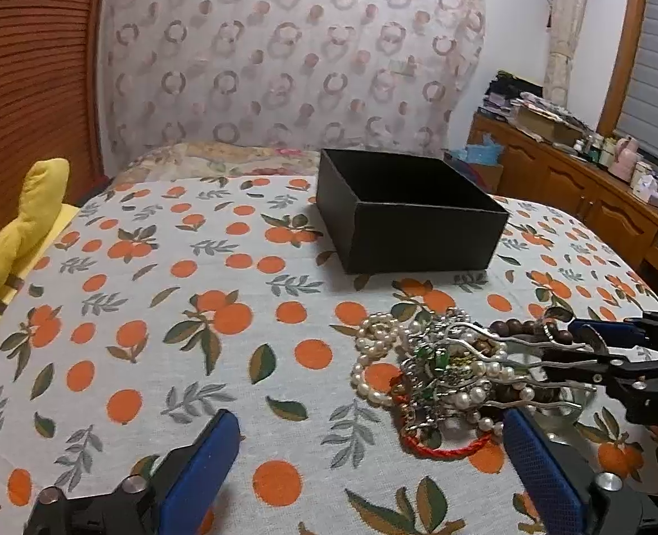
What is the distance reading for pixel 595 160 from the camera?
1.44m

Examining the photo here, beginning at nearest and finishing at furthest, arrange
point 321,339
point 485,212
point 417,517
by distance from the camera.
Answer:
point 417,517
point 321,339
point 485,212

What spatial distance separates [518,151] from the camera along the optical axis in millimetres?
1695

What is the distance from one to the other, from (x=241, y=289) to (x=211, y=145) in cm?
132.0

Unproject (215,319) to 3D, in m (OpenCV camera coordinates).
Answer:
(-0.069, 0.029, 0.201)

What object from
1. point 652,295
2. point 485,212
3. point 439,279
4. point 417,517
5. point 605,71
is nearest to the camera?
point 417,517

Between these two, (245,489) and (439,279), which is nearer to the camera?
(245,489)

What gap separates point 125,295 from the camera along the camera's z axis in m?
0.21

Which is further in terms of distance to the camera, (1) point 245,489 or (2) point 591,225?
(2) point 591,225

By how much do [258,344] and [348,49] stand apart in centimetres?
209.1

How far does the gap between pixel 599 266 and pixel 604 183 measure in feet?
4.12

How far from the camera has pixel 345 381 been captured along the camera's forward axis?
0.17 metres

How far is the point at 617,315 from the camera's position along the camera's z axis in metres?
0.25

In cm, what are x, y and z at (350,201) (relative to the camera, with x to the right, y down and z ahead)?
(1.4, -4.4, 22.7)

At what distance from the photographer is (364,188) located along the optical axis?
1.112ft

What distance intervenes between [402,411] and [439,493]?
4.4 centimetres

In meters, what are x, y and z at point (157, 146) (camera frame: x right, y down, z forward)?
(-1.079, -0.779, 1.894)

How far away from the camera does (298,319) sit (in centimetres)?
20.7

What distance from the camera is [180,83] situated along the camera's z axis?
1711 millimetres

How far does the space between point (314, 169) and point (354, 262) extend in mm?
1078

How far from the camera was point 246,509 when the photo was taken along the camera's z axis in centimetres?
11.2

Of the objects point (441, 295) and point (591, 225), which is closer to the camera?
point (441, 295)

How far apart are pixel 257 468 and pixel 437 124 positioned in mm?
2331
